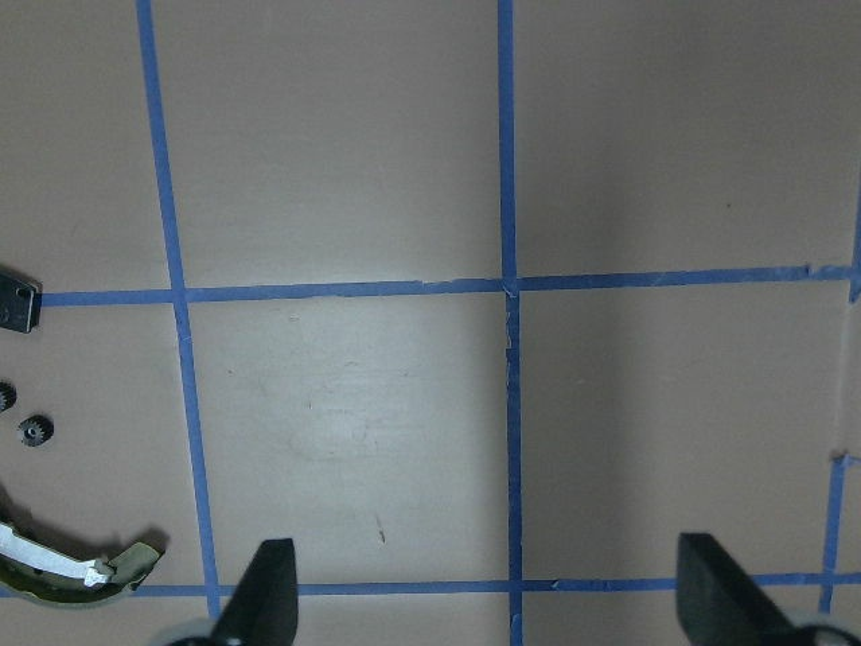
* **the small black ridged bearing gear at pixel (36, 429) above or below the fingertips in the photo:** Above.
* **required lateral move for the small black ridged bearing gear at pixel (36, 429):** Left.
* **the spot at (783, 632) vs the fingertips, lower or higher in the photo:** Lower.
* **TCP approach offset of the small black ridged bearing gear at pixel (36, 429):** 30.2 cm.
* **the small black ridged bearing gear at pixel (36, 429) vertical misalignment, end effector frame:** Down by 5.3 cm.
